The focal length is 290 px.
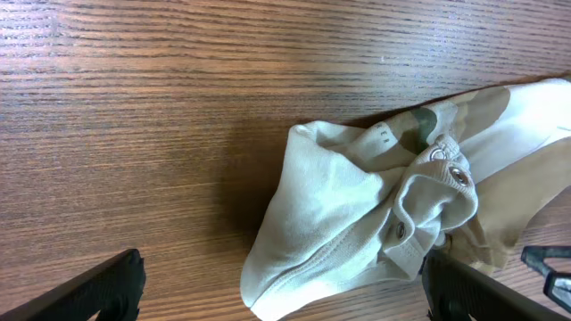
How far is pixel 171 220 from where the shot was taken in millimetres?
151

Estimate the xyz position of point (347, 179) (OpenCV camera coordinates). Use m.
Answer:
(0.029, 0.009, 0.139)

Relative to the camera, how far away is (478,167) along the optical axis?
18.8 centimetres

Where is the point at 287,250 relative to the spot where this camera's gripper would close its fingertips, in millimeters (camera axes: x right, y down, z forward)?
(2, 9, 45)

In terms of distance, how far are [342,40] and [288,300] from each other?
134 millimetres

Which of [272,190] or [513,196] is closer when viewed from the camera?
[272,190]

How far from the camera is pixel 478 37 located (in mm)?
160

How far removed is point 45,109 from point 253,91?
85mm

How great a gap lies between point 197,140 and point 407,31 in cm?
11.8

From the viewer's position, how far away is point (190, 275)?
169 mm

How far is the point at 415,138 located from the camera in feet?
0.536

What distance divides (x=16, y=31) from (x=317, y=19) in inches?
4.55

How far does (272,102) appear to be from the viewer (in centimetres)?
14.1

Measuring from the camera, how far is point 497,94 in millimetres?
174

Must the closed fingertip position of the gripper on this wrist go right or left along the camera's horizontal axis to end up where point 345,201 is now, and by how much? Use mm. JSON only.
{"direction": "right", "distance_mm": 30}

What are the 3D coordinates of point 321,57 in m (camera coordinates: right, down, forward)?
(0.017, -0.050, 0.139)

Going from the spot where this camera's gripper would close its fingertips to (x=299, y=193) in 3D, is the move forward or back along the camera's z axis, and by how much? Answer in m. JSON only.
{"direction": "forward", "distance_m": 0.039}

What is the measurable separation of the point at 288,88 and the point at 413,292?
21.0 centimetres

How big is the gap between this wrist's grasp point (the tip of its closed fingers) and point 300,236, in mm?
44

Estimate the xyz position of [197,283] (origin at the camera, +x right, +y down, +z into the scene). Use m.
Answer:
(-0.053, 0.074, 0.173)

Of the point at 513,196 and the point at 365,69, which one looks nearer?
the point at 365,69

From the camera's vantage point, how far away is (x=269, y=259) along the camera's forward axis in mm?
143

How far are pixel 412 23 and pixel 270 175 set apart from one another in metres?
0.106

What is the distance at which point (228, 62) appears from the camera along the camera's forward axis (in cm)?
12.8

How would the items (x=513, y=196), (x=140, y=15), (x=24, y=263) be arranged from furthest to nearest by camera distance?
1. (x=513, y=196)
2. (x=24, y=263)
3. (x=140, y=15)

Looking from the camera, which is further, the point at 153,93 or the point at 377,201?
the point at 377,201

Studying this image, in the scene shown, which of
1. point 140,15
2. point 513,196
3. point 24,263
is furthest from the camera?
point 513,196
